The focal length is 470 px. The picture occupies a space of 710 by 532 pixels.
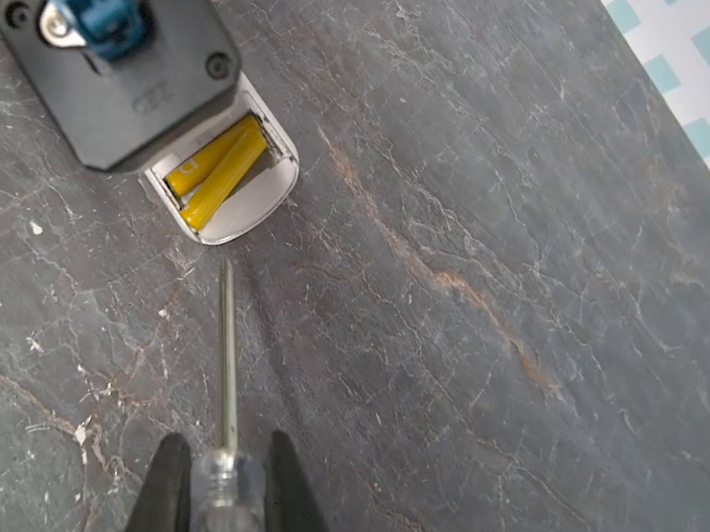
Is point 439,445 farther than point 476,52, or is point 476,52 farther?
point 476,52

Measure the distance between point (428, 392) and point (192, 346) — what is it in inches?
4.49

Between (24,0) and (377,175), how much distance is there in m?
0.209

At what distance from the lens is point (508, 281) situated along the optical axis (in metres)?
0.290

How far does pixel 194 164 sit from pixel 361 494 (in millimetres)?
142

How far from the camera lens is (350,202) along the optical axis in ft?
0.791

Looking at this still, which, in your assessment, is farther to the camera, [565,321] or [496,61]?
[496,61]

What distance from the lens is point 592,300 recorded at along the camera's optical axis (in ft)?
1.063

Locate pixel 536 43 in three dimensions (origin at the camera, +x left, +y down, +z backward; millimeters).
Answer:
(-128, -157, -376)

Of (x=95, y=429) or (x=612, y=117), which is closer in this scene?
(x=95, y=429)

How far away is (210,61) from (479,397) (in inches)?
8.70

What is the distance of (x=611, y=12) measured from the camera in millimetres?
485

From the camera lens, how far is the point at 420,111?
0.288 metres

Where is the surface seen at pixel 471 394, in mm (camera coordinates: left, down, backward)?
(-50, 55, -254)

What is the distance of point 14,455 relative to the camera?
0.137 meters

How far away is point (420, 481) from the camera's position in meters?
0.226

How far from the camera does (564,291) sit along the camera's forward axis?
0.313 meters
